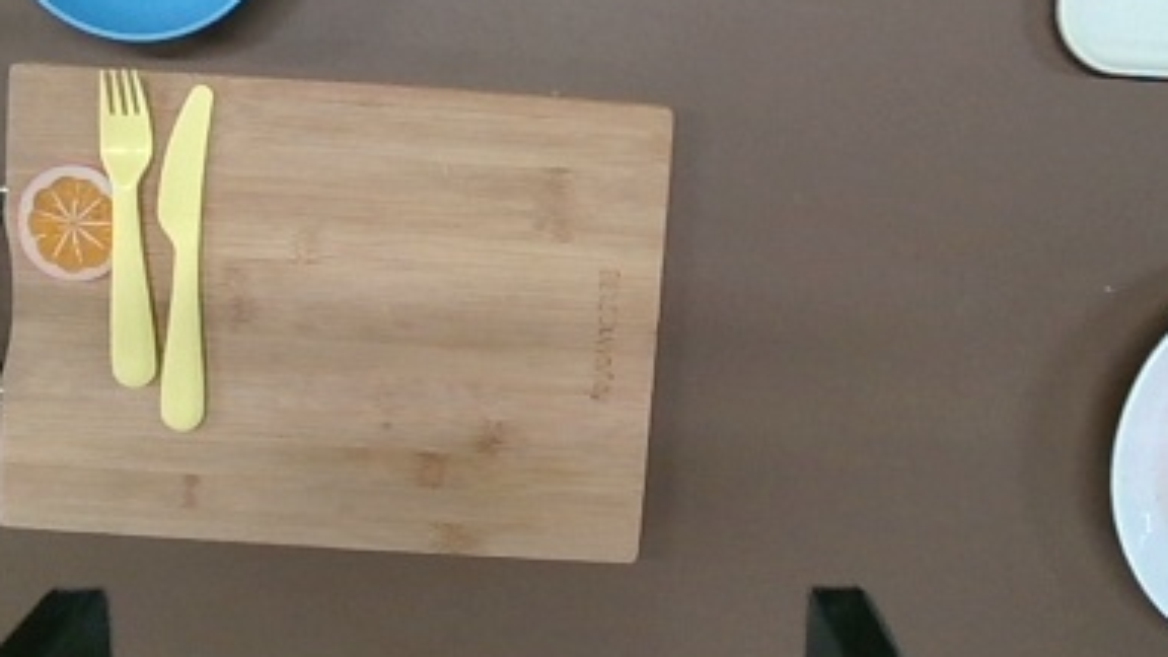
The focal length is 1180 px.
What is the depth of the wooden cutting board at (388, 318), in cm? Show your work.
Real span ≈ 32.2 cm
Edges: (13, 292), (656, 338)
Apparent span = √((656 − 13)² + (338 − 292)²) = 645 px
Depth = focal length × real span / apparent span = 1180 × 32.2 / 645 = 58.9 cm
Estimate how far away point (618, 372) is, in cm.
59.9
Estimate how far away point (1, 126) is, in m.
0.587
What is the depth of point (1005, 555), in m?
0.627
